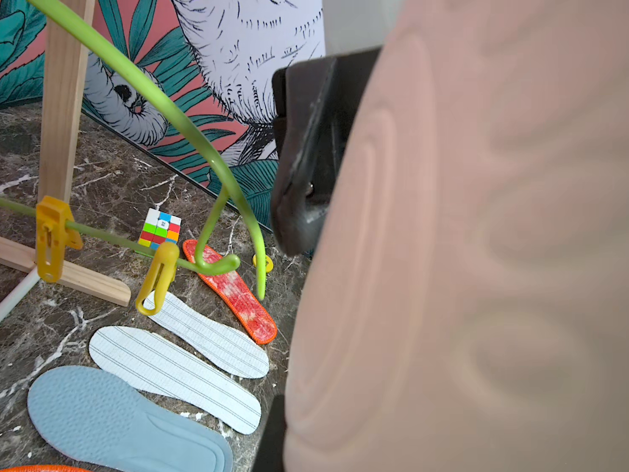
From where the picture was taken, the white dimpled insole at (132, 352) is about 15 in away.
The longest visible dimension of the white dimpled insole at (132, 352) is 10 in.
